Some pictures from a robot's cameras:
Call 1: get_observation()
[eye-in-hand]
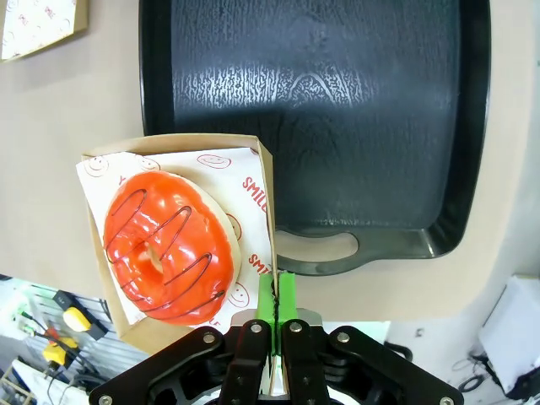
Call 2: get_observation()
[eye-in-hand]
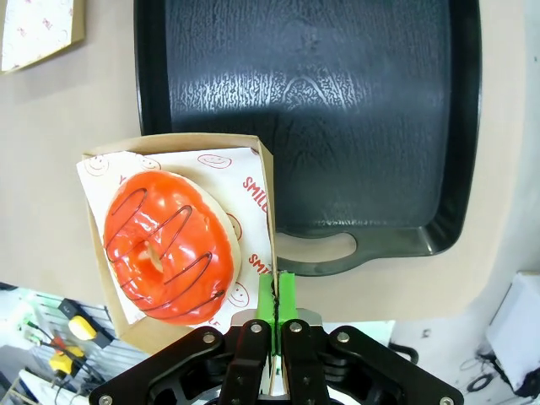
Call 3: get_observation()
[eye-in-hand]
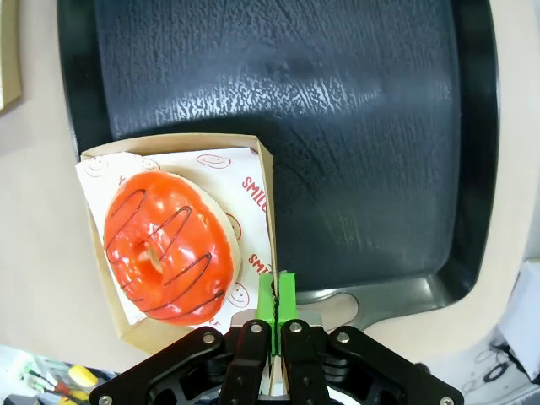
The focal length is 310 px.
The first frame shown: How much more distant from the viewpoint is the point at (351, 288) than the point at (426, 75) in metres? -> 0.100 meters
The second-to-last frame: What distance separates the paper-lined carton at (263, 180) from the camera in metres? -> 0.145 meters
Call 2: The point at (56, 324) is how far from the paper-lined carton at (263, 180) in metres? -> 0.778 meters
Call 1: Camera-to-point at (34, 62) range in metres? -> 0.238 meters
